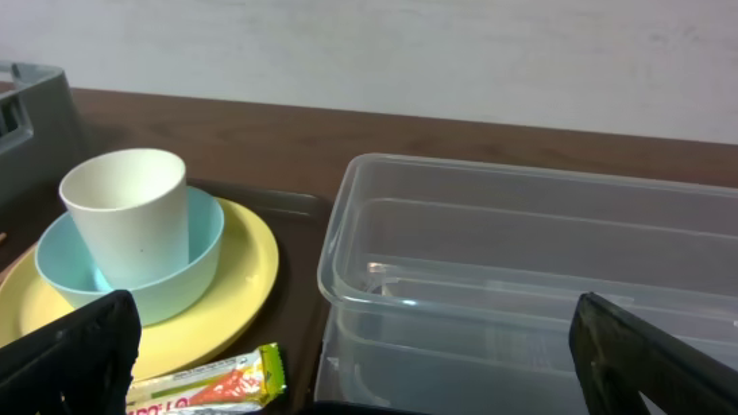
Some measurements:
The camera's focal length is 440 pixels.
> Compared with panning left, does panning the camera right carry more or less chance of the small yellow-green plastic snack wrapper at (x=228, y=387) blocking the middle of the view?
less
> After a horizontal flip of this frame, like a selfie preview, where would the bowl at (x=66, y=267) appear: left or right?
right
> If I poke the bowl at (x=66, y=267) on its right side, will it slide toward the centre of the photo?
no
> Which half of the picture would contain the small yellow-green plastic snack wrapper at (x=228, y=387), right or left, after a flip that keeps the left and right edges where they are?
left
